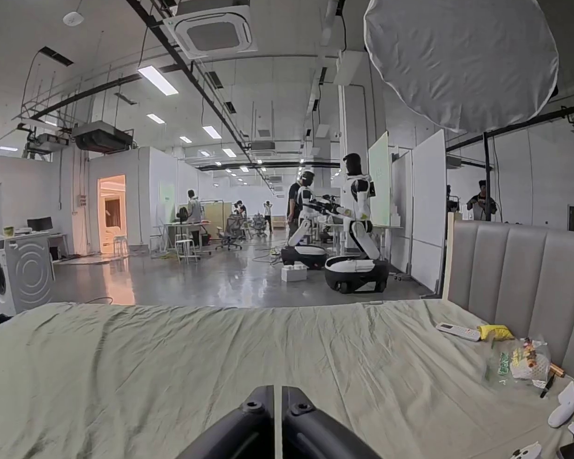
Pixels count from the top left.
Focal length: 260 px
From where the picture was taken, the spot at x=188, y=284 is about 3.47 m away.
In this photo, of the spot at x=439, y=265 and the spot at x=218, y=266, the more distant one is the spot at x=218, y=266.
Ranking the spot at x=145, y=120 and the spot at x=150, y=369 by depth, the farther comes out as the spot at x=145, y=120.
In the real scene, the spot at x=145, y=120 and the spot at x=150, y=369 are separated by 8.28 m, point to point.
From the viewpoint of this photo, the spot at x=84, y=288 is 3.25 m away.
